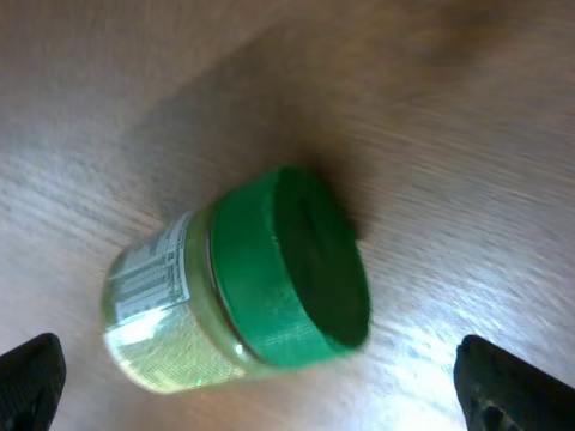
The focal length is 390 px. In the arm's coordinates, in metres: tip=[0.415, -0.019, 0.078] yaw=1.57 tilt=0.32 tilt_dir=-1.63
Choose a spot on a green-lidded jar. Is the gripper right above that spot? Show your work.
Green-lidded jar: at (236, 299)
Going straight down, the gripper lands at: (276, 309)
Gap right in the image ≈ -0.012 m
Gap up in the image ≈ 0.001 m
Image right, in the arm's axes = (cos(yaw), sin(yaw)) = (cos(1.57), sin(1.57)) = (0.001, 1.000)
Image up, in the arm's axes = (-sin(yaw), cos(yaw)) = (-1.000, 0.001)
Move = gap right × image right + gap up × image up = -0.012 × (0.001, 1.000) + 0.001 × (-1.000, 0.001) = (-0.001, -0.012) m
Goal = tip + move = (0.415, -0.019) + (-0.001, -0.012) = (0.414, -0.031) m
Distance to move = √((-0.001)² + (-0.012)²) = 0.012 m
Lined up (within 0.02 m)? 0.012 < 0.02, so yes
